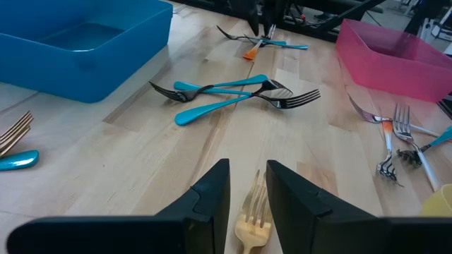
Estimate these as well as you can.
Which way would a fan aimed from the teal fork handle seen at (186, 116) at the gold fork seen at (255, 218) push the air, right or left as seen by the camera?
right
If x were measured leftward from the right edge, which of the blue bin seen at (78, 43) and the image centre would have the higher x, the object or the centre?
the object
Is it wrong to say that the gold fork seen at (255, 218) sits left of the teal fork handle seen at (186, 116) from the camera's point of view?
yes
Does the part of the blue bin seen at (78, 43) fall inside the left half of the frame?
yes
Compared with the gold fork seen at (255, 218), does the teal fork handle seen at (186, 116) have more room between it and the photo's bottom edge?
yes
